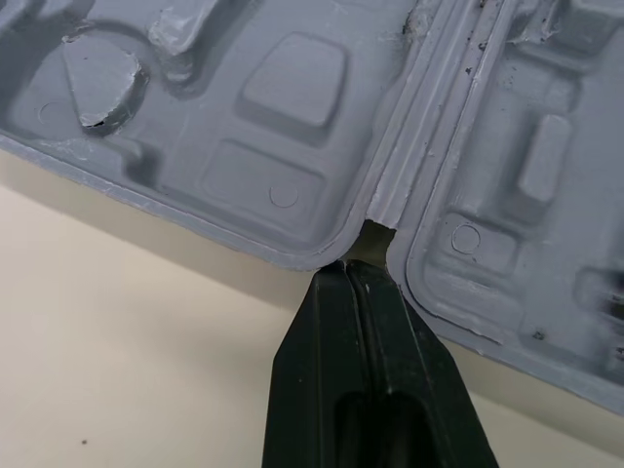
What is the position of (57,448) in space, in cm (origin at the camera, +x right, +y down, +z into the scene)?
(-6.8, 5.6, 10.0)

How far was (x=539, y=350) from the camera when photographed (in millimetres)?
91

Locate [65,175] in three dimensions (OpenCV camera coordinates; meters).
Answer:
(-0.061, -0.015, 0.093)

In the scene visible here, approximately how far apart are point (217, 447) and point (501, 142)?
0.11 m

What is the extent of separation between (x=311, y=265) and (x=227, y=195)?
0.113ft

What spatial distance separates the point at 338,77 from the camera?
4.36 inches

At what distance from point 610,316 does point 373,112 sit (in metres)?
0.08

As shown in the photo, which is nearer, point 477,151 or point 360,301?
point 360,301

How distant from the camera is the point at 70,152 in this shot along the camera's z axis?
10.2 centimetres

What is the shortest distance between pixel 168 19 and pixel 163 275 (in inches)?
2.88

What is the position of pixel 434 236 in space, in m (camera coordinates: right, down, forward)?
(0.029, 0.000, 0.093)

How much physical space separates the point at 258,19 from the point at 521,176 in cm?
8.9

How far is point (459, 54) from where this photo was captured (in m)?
0.10

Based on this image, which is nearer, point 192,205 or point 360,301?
point 360,301

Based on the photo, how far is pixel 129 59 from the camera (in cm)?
11.1

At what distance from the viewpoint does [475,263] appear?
97mm

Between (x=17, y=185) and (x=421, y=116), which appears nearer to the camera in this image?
(x=421, y=116)

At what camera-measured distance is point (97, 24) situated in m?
0.11

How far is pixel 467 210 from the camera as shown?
100mm

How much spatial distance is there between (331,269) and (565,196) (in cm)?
6.8

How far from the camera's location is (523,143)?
0.10 meters
